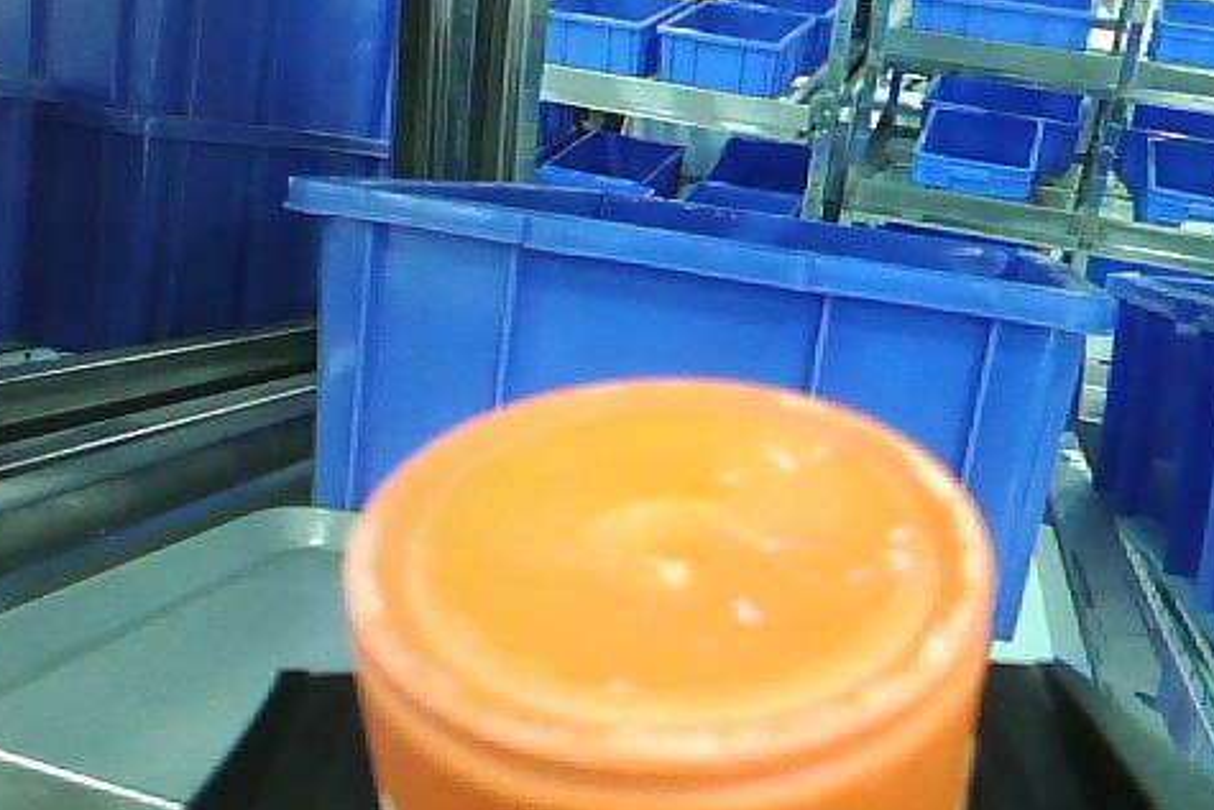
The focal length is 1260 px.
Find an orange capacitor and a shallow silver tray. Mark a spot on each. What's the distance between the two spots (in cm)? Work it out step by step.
Orange capacitor: at (670, 604), depth ≈ 8.1 cm
Shallow silver tray: at (123, 652), depth ≈ 44.8 cm
Difference in the image plane ≈ 20.3 cm
Depth difference = 44.8 - 8.1 = 36.7 cm
Straight-line distance = √(difference in the image plane² + depth difference²) = √(20.3² + 36.7²) = 41.9 cm
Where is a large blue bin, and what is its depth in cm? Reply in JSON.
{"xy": [683, 323], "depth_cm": 54.9}
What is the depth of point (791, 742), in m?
0.073
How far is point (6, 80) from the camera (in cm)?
82.1
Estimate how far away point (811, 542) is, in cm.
8.6
